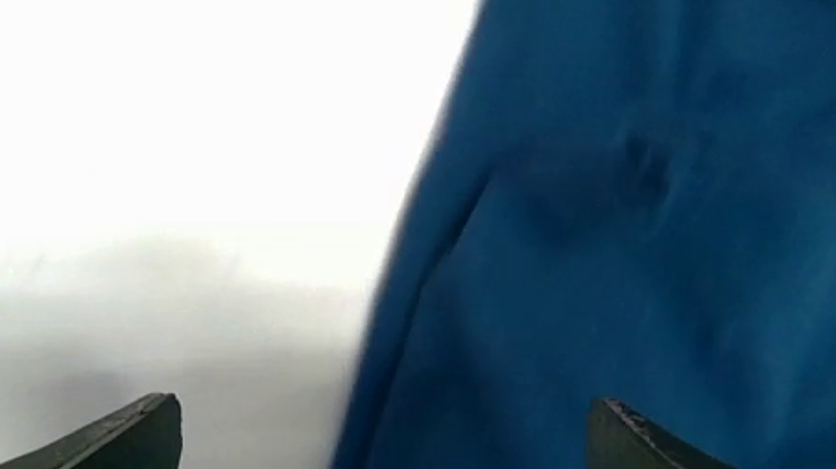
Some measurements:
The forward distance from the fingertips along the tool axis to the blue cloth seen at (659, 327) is 6.7 centimetres.
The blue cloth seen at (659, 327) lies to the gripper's right.
